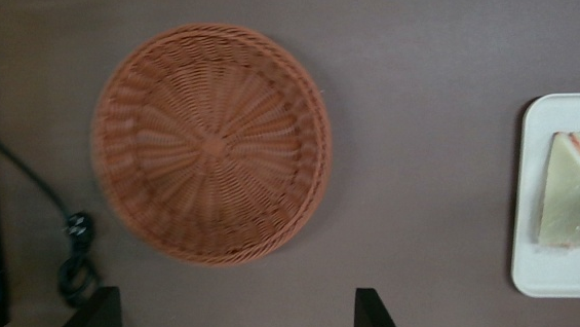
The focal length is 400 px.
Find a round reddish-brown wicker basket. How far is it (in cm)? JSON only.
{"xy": [211, 142], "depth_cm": 51.8}
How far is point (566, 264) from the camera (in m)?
0.519
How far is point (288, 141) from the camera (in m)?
0.509
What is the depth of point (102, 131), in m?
0.487
